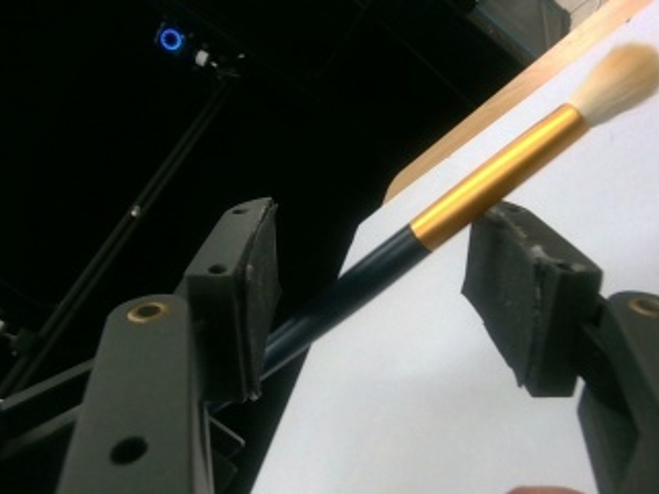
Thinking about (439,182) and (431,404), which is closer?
(431,404)

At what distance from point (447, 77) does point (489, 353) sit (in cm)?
124.3

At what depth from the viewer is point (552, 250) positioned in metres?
0.081

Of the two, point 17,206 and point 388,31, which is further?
point 388,31

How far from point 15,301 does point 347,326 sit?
0.871 metres

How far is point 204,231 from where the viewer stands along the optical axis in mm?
1251

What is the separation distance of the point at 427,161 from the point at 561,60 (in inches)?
8.30

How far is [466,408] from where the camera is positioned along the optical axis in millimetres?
262

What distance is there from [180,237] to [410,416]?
3.371 feet

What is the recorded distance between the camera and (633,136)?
10.09 inches

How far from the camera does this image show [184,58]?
132.9 cm

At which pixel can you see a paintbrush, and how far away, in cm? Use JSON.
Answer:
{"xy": [482, 186], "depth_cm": 9.3}

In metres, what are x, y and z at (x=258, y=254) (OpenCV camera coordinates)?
(-0.014, 0.001, 0.092)

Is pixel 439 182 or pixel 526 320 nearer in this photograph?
pixel 526 320

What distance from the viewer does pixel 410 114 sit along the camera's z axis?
1.453 m

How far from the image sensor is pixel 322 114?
1.465 meters

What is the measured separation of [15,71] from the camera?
1137mm

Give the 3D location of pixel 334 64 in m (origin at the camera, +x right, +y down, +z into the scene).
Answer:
(0.017, -0.570, 1.397)
